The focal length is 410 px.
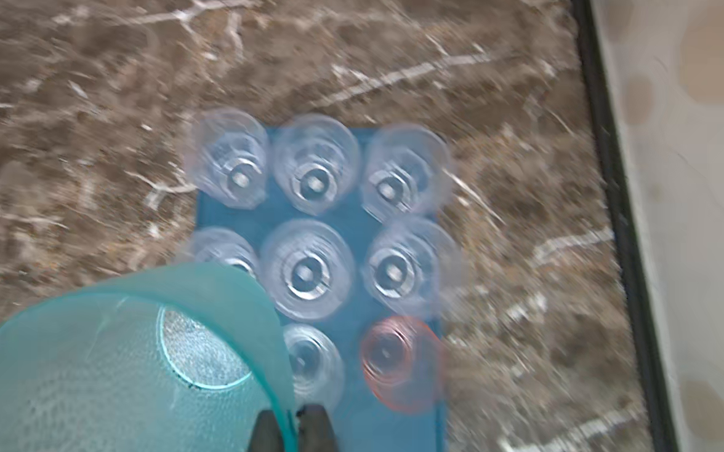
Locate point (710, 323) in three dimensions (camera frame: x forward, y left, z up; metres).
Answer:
(0.510, -0.354, -0.091)

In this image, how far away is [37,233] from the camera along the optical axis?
0.427m

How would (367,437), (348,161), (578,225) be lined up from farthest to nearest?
(578,225) → (348,161) → (367,437)

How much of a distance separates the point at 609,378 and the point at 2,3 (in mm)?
842

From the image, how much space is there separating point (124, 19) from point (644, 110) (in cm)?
66.4

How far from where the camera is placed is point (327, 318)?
17.94 inches

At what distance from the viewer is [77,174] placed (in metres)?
0.443

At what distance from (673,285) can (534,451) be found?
9.63 inches

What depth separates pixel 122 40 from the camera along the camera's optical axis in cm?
47.7

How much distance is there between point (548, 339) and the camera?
0.493 m

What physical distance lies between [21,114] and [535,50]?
649mm

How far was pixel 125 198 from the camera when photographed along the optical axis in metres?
0.448

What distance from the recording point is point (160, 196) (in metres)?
0.454

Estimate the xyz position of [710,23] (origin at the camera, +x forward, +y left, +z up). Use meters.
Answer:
(0.483, -0.352, 0.198)

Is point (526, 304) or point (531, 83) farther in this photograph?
point (531, 83)

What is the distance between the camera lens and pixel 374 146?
495mm

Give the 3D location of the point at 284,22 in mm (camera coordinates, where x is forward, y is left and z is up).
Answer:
(513, 102, 248)

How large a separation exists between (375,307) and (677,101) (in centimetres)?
40.3

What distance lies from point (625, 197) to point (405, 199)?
0.288m

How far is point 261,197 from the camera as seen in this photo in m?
0.464

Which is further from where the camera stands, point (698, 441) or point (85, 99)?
point (698, 441)

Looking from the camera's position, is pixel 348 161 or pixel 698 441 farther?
pixel 698 441

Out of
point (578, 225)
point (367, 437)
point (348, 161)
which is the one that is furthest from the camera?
point (578, 225)
